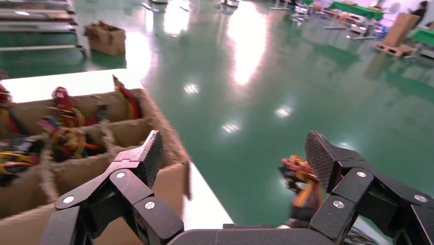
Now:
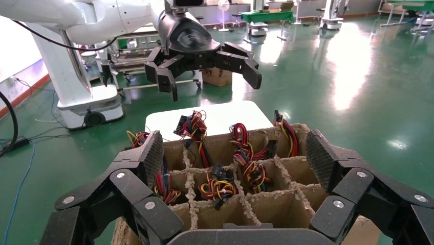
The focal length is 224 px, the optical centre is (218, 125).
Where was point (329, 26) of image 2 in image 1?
[229, 3]
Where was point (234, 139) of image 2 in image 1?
[54, 105]
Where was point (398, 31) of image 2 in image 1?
[284, 16]
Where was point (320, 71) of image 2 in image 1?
[222, 46]
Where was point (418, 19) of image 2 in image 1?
[296, 7]
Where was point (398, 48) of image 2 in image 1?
[283, 30]
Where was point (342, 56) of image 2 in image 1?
[239, 33]
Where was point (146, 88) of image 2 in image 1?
[7, 52]
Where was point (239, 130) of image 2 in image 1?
[61, 94]
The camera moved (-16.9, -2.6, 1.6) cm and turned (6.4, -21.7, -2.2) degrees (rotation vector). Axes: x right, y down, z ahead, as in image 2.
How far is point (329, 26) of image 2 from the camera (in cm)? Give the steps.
Match in image 1: (229, 3)
Lens distortion: small
Without the rotation = (229, 3) rotated by (-6.4, 21.7, 2.2) degrees = (322, 26)
Parallax in x = 322 - 329 = -7 px, too small to triangulate
Estimated depth ≈ 631.1 cm
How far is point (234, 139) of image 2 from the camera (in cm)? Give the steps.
Match in image 1: (54, 105)
Lens distortion: small
Without the rotation = (54, 105) rotated by (-6.4, 21.7, 2.2) degrees = (161, 128)
Parallax in x = 161 - 234 = -73 px
Pixels from centre = 161 - 218 = -57 px
Depth = (focal length × move right - pixels from centre × move ahead) / parallax = (224 × (-16.9) - (-57) × 1.6) / (-73) = (-3785.6 - (-91.2)) / (-73) = -3694.4 / (-73) = 50.6 cm
